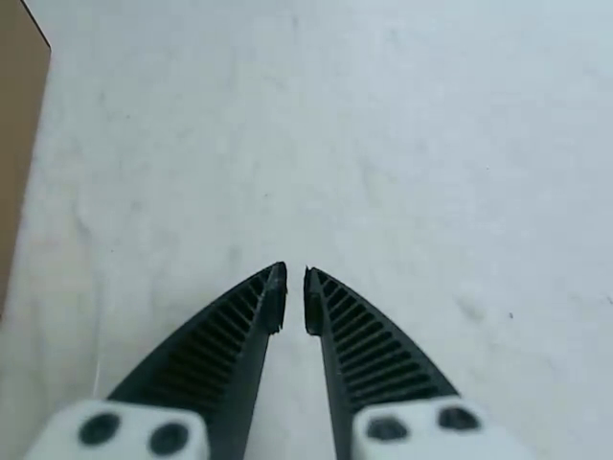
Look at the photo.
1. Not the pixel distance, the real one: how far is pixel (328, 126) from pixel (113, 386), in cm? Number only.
14.9
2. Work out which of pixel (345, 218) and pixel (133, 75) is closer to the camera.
pixel (345, 218)
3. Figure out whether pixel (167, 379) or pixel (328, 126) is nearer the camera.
pixel (167, 379)
